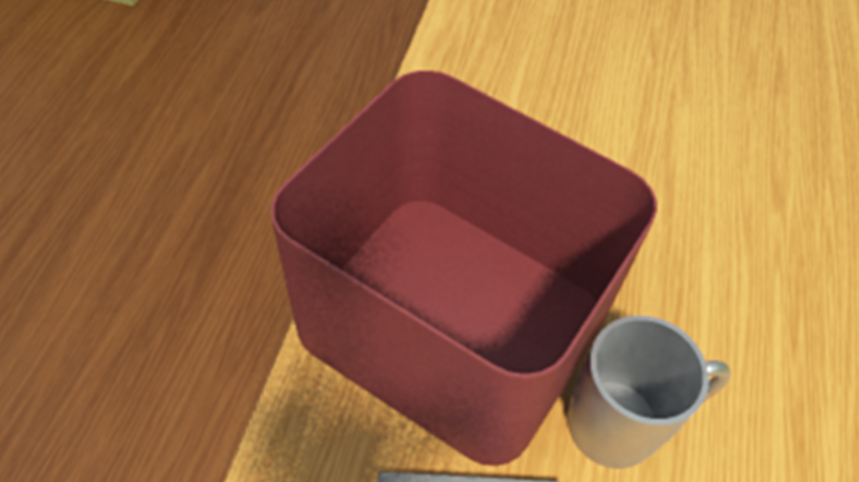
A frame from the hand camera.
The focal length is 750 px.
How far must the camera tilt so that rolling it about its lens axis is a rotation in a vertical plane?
55°.
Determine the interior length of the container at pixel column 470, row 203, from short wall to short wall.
18.7 centimetres.
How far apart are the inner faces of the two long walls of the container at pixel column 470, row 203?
16.1 centimetres.
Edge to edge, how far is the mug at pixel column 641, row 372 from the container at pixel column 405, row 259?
0.5 centimetres.
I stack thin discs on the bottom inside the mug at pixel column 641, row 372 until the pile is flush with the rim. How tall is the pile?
8.6 centimetres.
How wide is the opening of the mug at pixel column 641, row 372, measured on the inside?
6.5 centimetres.
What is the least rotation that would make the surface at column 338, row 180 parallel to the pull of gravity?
0°.
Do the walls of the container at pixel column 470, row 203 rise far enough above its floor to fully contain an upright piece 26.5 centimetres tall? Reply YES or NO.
NO.
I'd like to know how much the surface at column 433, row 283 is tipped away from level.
0°.
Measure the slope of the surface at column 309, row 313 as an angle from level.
90°.
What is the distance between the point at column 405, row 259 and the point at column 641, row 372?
19.7 centimetres.
